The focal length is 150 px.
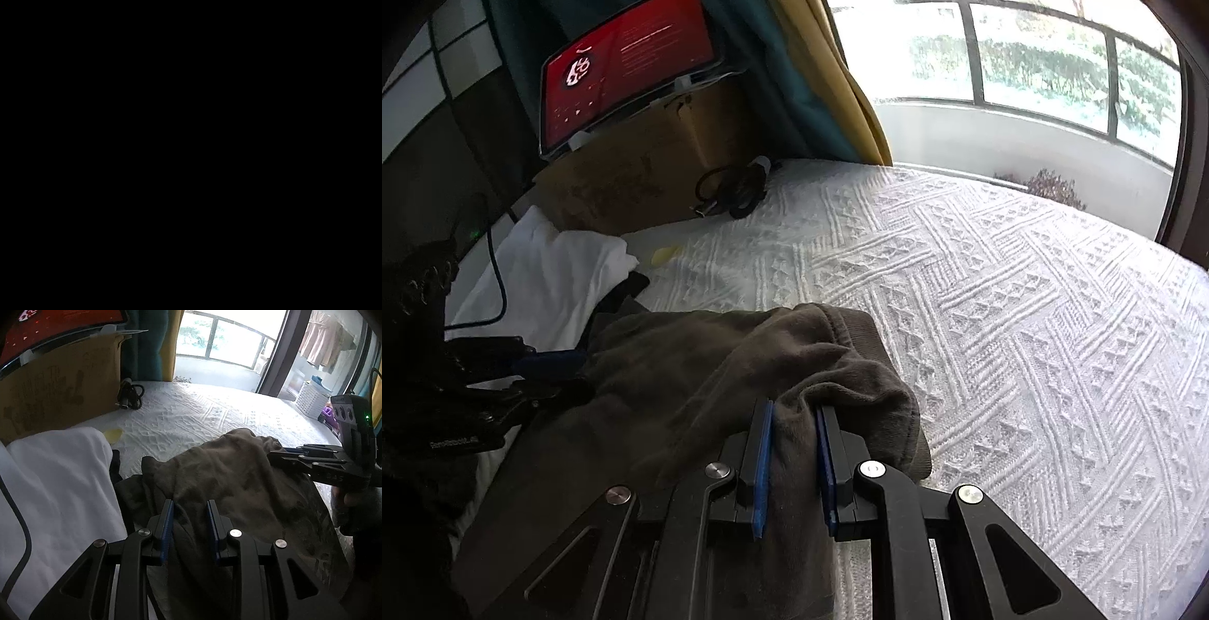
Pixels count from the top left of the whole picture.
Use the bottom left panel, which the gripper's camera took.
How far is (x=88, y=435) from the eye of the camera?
5.21 inches

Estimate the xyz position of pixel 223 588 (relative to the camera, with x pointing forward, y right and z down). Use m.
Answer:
(0.085, 0.025, 0.094)

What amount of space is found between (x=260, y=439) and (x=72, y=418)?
0.296 meters

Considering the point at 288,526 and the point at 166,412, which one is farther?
the point at 166,412

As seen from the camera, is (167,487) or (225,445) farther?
(225,445)

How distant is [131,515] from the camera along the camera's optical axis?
12.5 centimetres

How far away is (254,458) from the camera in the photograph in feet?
0.598

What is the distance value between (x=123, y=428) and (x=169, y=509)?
17.0 cm

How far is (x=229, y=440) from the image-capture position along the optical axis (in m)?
0.195

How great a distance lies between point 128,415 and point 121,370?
5.67 inches

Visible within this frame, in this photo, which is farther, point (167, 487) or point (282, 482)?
point (282, 482)

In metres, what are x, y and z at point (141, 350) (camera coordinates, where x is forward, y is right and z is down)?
(0.235, -0.103, -0.238)

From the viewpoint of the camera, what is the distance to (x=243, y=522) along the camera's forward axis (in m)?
0.125

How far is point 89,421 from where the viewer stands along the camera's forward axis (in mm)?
202

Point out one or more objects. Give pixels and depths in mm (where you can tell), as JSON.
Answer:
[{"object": "cardboard box", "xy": [57, 383]}, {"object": "white basket", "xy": [311, 400], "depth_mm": 392}, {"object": "dark grey-brown garment", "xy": [230, 476], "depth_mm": 158}, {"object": "white textured bedspread", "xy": [203, 415], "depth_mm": 275}, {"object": "folded white cloth", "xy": [54, 481]}, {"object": "coiled black cable", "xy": [130, 398]}]

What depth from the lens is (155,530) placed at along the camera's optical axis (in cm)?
8.1

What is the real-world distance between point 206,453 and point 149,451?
0.077 metres

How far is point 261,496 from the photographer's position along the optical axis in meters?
0.151
